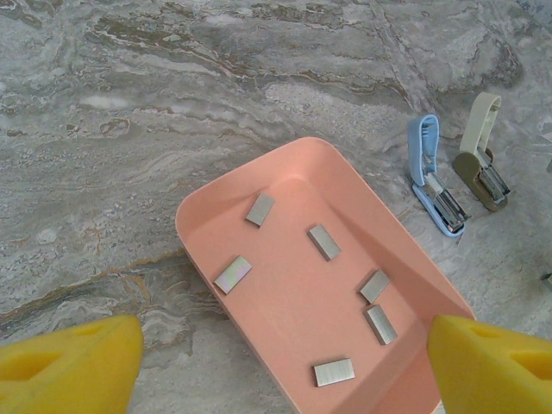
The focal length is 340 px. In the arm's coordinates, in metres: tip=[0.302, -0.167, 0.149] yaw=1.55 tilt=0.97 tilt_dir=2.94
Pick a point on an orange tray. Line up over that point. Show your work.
Orange tray: pixel (296, 308)
Where the gripper would land: (228, 366)
Gap right in the image ≈ 0.043 m
Gap up in the image ≈ 0.038 m
Image right, in the arm's axes = (cos(yaw), sin(yaw)) = (cos(1.55), sin(1.55)) = (0.021, 1.000)
Image up, in the arm's axes = (-sin(yaw), cos(yaw)) = (-1.000, 0.021)
Move = gap right × image right + gap up × image up = 0.043 × (0.021, 1.000) + 0.038 × (-1.000, 0.021) = (-0.037, 0.044) m
Goal = tip + move = (0.302, -0.167) + (-0.037, 0.044) = (0.265, -0.123) m
Length of the move = √((-0.037)² + 0.044²) = 0.057 m
Lined up already (within 0.02 m)? 0.057 ≥ 0.02, so no
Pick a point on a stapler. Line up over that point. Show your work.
Stapler: pixel (474, 167)
Where the gripper would land: (228, 366)
Gap right in the image ≈ 0.221 m
Gap up in the image ≈ 0.177 m
Image right, in the arm's axes = (cos(yaw), sin(yaw)) = (cos(1.55), sin(1.55)) = (0.021, 1.000)
Image up, in the arm's axes = (-sin(yaw), cos(yaw)) = (-1.000, 0.021)
Move = gap right × image right + gap up × image up = 0.221 × (0.021, 1.000) + 0.177 × (-1.000, 0.021) = (-0.172, 0.225) m
Goal = tip + move = (0.302, -0.167) + (-0.172, 0.225) = (0.130, 0.058) m
Length of the move = √((-0.172)² + 0.225²) = 0.283 m
Lined up already (within 0.02 m)? 0.283 ≥ 0.02, so no
